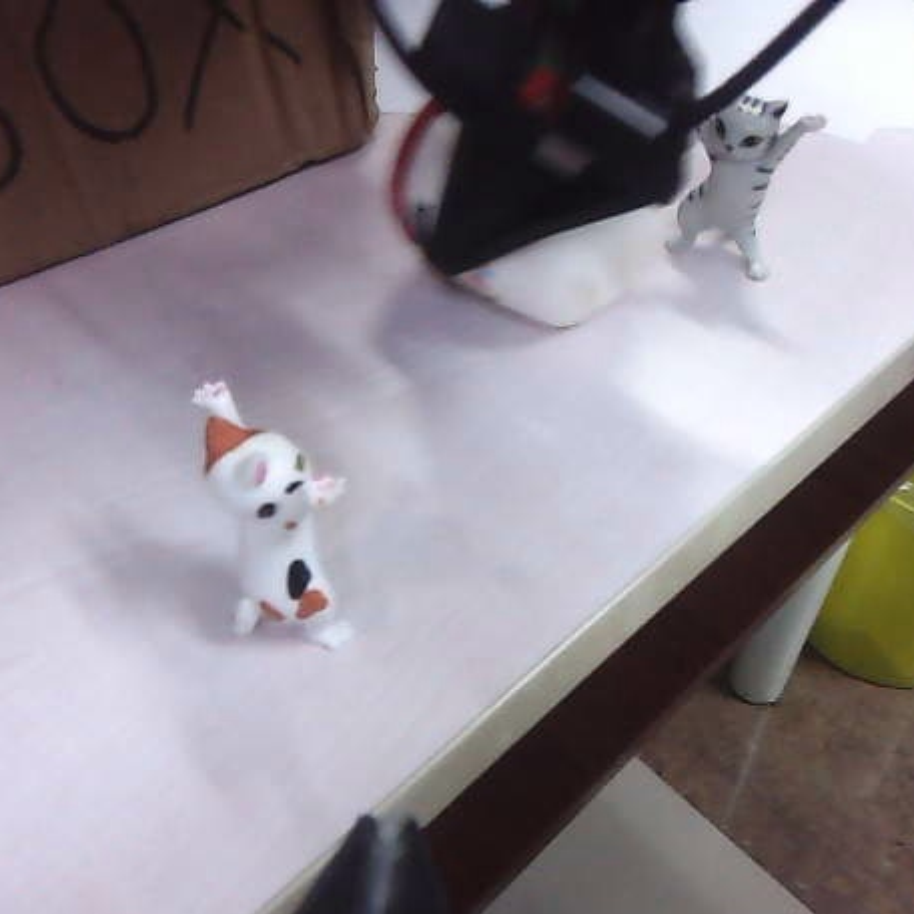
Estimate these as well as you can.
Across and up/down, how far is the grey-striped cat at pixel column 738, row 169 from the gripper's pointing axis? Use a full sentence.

It's 8cm to the right and 3cm up in the gripper's frame.

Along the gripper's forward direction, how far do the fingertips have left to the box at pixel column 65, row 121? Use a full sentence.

Looking down the gripper's axis, the fingertips are behind the box at pixel column 65, row 121 by 24cm.

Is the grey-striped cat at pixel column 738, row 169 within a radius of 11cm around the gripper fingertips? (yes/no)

no

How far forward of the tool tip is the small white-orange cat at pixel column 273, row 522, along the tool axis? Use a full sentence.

Along the tool axis, the small white-orange cat at pixel column 273, row 522 sits beyond the tool tip by 9cm.

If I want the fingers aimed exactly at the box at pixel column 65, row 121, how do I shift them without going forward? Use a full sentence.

Lining the jaws up with the box at pixel column 65, row 121 requires a translation of 12cm to the left and 4cm up.

